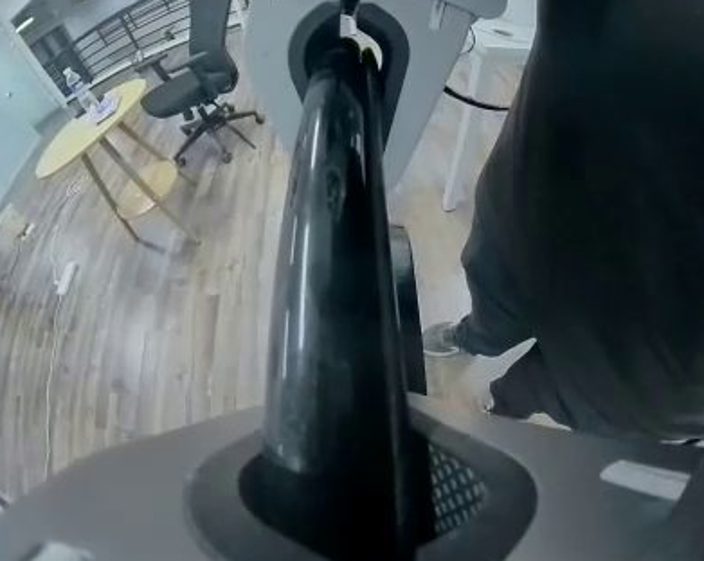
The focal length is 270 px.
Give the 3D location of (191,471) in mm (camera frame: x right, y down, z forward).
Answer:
(-41, 51, 58)

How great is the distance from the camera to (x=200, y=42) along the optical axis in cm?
107.3

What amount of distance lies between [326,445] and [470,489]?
0.149 ft

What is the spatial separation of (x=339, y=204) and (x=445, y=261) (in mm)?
1075

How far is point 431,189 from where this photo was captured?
1239 mm

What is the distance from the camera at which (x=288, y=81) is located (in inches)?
3.75

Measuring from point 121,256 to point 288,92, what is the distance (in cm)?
179.0

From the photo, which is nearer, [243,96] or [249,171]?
[249,171]

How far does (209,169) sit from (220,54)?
0.682 m

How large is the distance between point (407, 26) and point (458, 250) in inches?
43.55

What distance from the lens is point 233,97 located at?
5.830 feet

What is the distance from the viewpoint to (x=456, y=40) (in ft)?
0.280

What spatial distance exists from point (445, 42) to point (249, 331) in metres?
1.134

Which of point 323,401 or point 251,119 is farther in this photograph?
point 251,119

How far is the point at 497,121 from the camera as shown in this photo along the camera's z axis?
1.417 meters

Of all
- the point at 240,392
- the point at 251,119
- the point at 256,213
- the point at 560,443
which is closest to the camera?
the point at 560,443

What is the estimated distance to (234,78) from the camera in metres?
1.277

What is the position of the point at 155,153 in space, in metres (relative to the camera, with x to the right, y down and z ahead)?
(-0.983, -0.619, 1.100)

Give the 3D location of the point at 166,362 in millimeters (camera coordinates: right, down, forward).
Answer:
(-814, 373, 1053)

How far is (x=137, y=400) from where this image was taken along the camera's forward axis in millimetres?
993

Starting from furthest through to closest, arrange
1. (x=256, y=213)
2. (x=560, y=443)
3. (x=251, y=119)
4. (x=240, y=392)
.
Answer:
(x=251, y=119), (x=256, y=213), (x=240, y=392), (x=560, y=443)

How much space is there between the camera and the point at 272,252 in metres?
1.219
